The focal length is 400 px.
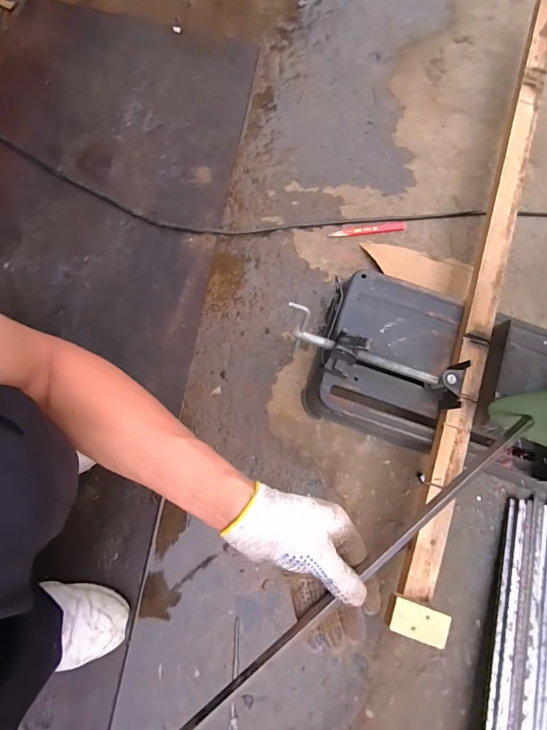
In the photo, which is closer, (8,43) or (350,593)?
(350,593)

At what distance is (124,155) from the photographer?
28.76 inches

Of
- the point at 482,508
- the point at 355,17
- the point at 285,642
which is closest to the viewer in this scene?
the point at 285,642

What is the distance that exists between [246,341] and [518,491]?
0.540m

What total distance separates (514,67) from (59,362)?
1068 millimetres

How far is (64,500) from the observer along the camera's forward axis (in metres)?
0.286

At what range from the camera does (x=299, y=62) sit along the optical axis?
0.816 meters

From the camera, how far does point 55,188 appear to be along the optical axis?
72.0 centimetres

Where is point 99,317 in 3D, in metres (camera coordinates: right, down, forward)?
(-0.296, -0.082, 0.675)

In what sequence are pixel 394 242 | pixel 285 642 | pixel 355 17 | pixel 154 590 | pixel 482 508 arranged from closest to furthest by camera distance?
pixel 285 642 < pixel 154 590 < pixel 482 508 < pixel 394 242 < pixel 355 17

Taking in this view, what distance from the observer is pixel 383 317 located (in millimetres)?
657

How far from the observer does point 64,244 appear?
69.9cm

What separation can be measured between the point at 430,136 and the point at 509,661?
941 mm

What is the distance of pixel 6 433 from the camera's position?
10.01 inches

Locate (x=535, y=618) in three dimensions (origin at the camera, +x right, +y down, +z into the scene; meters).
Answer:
(0.415, 0.400, 0.627)

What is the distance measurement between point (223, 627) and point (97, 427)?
445mm

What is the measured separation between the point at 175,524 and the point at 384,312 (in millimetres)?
484

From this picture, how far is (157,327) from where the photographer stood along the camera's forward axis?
68.6cm

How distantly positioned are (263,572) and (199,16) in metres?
1.064

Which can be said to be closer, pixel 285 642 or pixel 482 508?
pixel 285 642

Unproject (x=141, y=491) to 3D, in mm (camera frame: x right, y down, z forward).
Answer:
(-211, 203, 635)

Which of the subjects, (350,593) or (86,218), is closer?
(350,593)

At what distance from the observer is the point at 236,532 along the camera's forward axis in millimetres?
347
